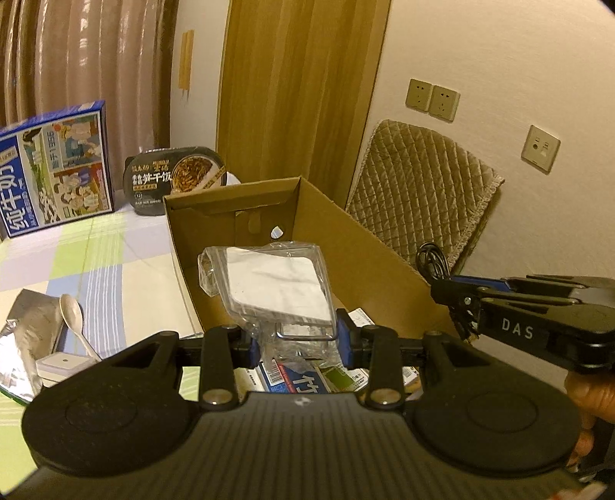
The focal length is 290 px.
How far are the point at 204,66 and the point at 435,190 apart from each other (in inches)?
28.34

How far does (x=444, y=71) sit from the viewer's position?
1.979 ft

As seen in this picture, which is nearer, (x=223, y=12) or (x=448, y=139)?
(x=223, y=12)

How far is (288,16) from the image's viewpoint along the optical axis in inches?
21.42

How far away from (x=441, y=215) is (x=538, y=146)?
1.044 feet

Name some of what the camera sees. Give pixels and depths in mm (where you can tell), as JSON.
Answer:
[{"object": "foil pouch", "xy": [27, 339]}, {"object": "open cardboard box", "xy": [368, 250], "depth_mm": 338}, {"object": "black instant-rice tub", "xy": [177, 178], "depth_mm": 508}, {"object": "blue milk carton box", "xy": [57, 169]}]

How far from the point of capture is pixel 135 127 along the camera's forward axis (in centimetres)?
114.6

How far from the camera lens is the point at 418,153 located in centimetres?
70.2

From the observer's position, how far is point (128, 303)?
347 millimetres

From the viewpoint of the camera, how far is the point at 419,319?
0.286 meters

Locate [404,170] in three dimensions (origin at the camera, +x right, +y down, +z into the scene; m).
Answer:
(0.285, -0.208, 0.747)

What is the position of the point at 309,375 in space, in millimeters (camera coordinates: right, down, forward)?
(7, 120, 244)

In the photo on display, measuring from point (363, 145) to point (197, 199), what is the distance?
2.372 feet

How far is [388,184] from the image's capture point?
80.0 cm

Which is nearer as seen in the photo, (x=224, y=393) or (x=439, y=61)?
(x=224, y=393)

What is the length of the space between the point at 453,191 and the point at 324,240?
419 mm

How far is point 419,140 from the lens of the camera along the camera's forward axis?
69.4 centimetres

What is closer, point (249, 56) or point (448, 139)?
point (249, 56)
